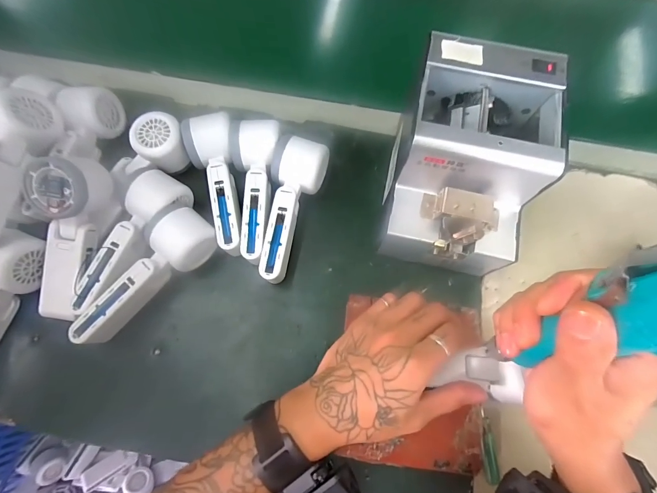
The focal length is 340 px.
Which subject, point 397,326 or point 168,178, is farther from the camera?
point 168,178

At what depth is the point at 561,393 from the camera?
0.620ft

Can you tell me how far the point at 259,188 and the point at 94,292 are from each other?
7.70 inches

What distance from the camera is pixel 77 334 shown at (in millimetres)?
325

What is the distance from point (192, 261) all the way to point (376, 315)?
7.92 inches

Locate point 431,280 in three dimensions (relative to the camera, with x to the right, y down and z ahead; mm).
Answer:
(116, 38, 380)

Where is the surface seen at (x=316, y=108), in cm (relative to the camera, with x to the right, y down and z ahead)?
(-1.6, -17.9, 43.6)

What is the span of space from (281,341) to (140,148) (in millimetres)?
261

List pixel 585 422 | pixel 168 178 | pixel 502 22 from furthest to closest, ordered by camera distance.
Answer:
pixel 502 22 → pixel 168 178 → pixel 585 422

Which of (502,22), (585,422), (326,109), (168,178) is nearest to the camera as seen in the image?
(585,422)

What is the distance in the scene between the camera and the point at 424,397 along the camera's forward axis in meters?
0.274

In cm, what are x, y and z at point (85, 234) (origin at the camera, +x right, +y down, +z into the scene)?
(-24.7, -1.3, 34.3)

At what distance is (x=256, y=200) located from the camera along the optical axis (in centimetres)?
36.8

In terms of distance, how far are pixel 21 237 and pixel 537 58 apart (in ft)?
1.738

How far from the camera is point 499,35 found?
2.914 feet

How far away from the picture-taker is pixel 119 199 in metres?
0.363

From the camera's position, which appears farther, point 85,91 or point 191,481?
point 85,91

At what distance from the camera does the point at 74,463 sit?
2.257ft

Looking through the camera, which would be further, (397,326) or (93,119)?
(93,119)

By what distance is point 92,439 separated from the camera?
377mm

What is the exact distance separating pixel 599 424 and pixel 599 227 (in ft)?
0.950

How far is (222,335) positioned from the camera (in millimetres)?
367

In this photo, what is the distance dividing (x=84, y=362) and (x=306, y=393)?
25.6 centimetres
